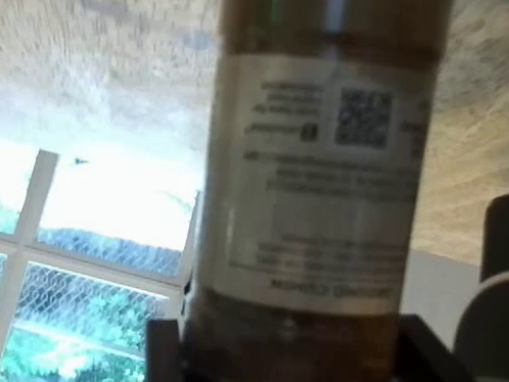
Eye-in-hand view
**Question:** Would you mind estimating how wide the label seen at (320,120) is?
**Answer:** About 3.8 centimeters

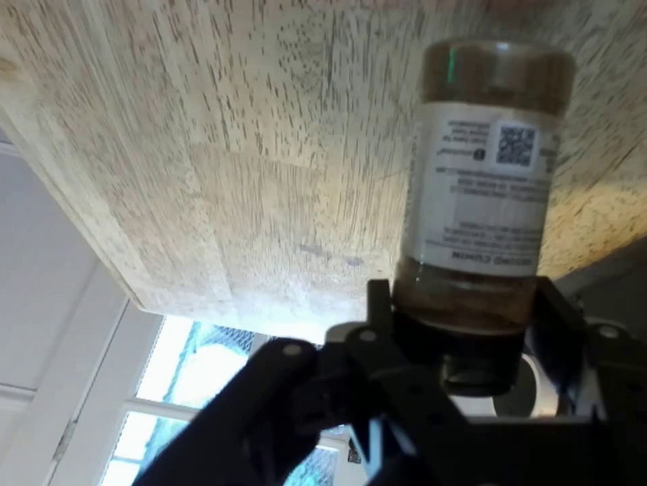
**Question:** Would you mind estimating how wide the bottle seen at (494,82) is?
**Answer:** About 3.9 centimeters

